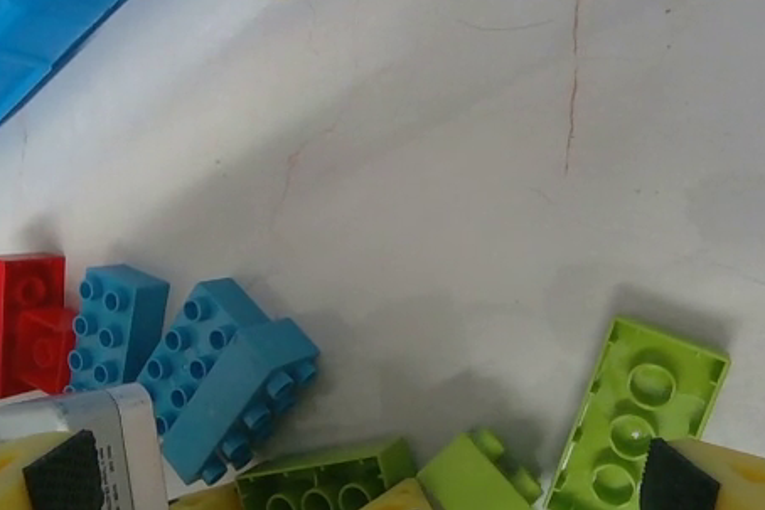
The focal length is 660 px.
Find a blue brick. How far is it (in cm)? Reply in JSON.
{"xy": [255, 382], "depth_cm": 23.2}
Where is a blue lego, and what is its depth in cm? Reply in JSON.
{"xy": [218, 307], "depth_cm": 24.9}
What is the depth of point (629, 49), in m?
0.195
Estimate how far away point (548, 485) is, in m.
0.211
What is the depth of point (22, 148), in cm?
33.2
